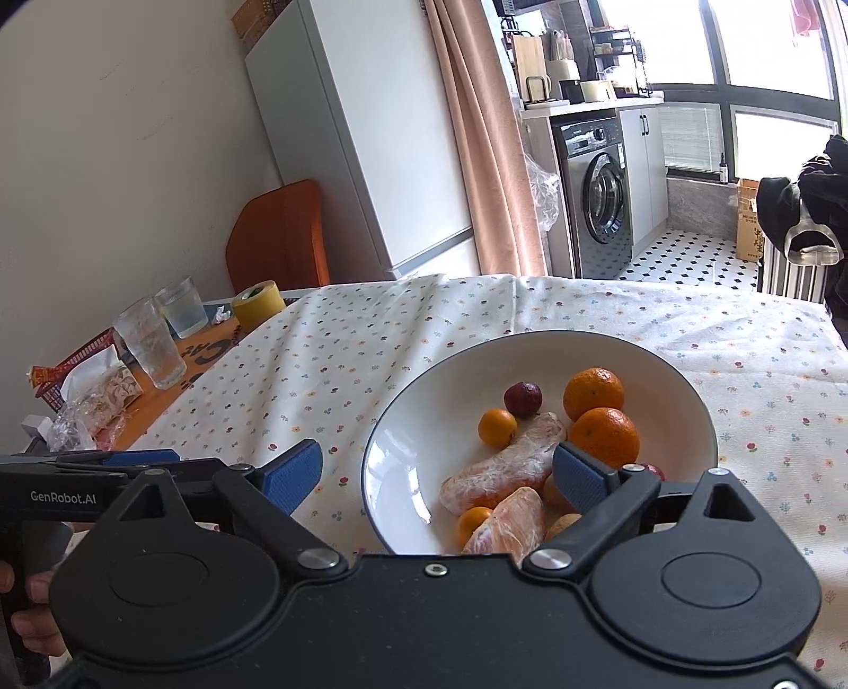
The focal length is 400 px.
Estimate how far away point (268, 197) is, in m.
1.191
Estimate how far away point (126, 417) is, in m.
0.432
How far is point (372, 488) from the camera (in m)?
0.214
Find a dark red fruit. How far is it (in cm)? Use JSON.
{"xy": [522, 400], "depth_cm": 26.3}
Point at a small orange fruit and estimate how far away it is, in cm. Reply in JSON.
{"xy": [593, 388], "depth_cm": 22.9}
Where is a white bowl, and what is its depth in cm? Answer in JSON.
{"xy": [425, 439], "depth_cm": 26.6}
